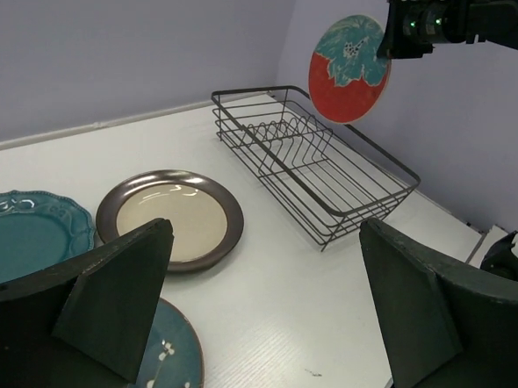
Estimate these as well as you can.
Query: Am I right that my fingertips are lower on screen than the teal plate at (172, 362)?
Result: no
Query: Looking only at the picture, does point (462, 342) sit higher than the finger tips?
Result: no
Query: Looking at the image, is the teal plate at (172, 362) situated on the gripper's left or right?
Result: left
